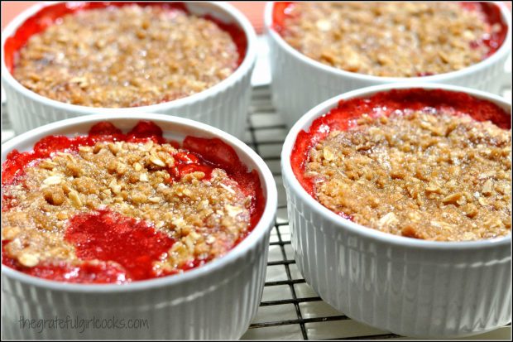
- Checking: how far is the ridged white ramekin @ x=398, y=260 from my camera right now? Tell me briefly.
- 439 millimeters, roughly.
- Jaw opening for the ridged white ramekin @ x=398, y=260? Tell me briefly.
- The ridged white ramekin @ x=398, y=260: about 102 millimeters.
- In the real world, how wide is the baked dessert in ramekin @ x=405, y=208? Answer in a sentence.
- It measures about 106 millimeters.
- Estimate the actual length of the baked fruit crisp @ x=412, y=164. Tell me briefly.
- 93 millimeters end to end.
